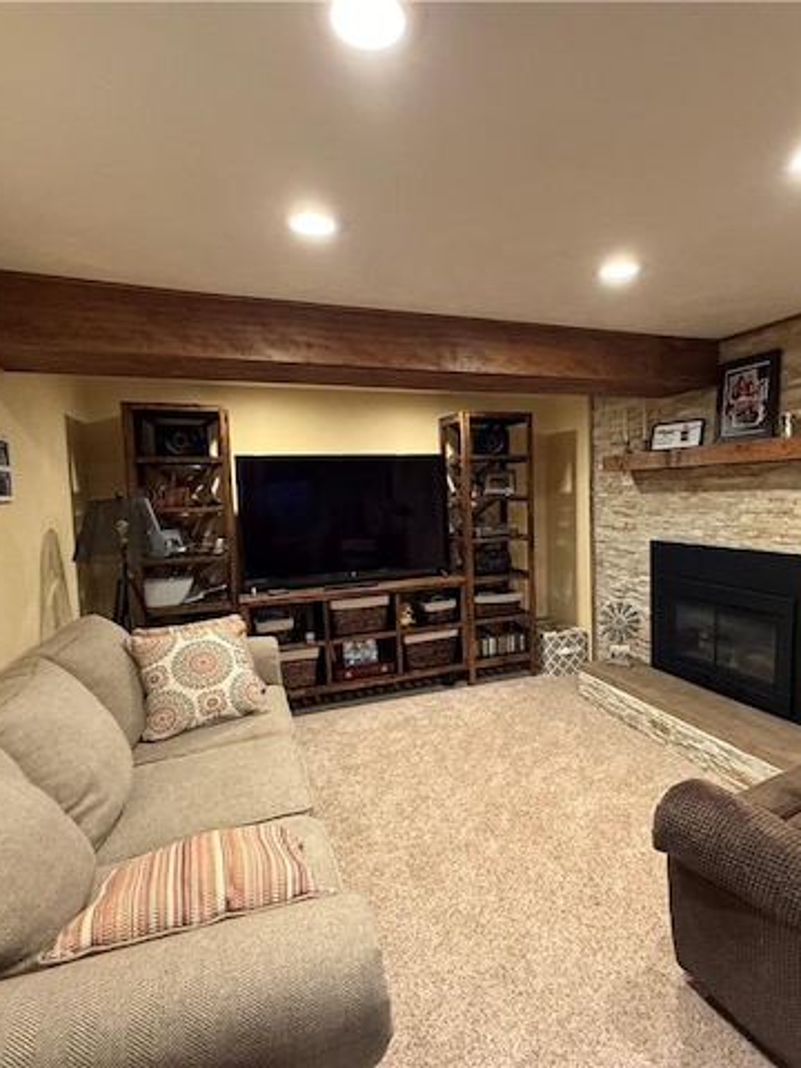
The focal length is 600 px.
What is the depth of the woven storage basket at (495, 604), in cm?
431.2
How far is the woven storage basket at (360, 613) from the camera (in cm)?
395.7
